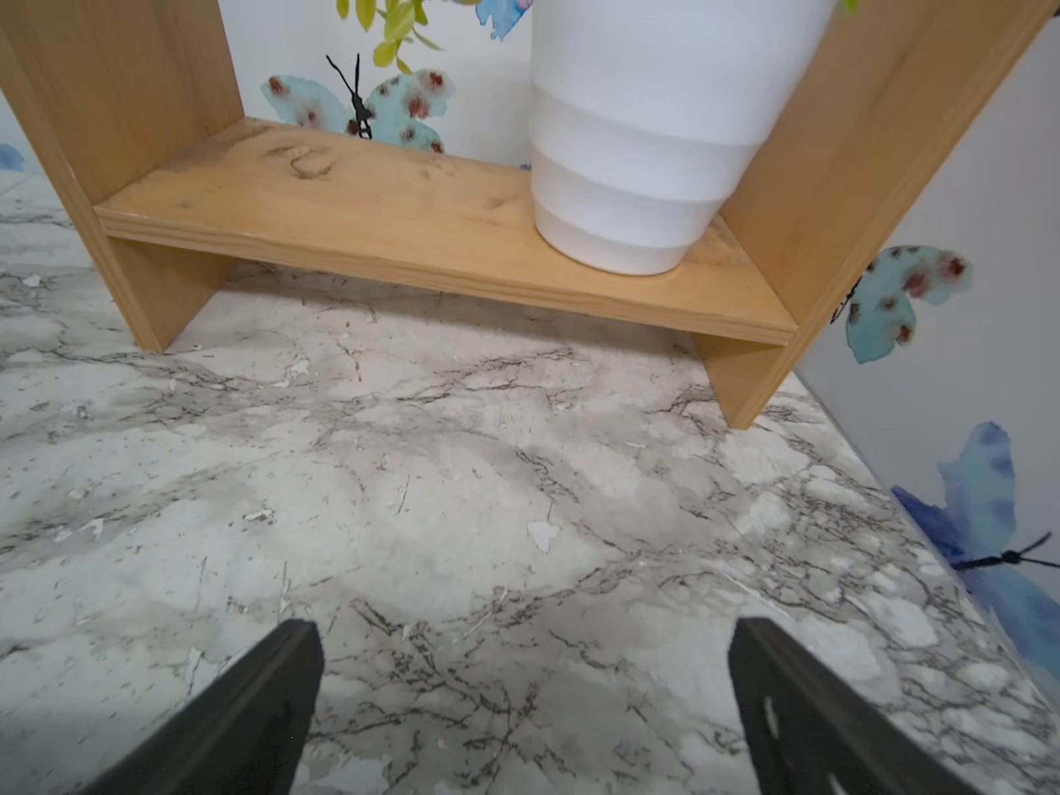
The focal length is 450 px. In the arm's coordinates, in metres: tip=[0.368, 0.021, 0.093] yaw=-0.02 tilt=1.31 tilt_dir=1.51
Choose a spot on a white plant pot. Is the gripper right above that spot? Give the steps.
White plant pot: at (664, 81)
Spot straight below the gripper: (477, 752)
Error right in the picture ~ 0.046 m
Error up in the picture ~ 0.174 m
Picture right, in the arm's axes = (cos(yaw), sin(yaw)) = (cos(-0.02), sin(-0.02)) = (1.000, -0.020)
Picture up, in the arm's axes = (-sin(yaw), cos(yaw)) = (0.020, 1.000)
Move = error right * picture right + error up * picture up = 0.046 * (1.000, -0.020) + 0.174 * (0.020, 1.000) = (0.049, 0.173) m
Target = tip + move = (0.368, 0.021) + (0.049, 0.173) = (0.417, 0.194) m
Length of the move = sqrt(0.049**2 + 0.173**2) = 0.180 m
Lined up (within 0.02 m)? 0.180 >= 0.02, so no
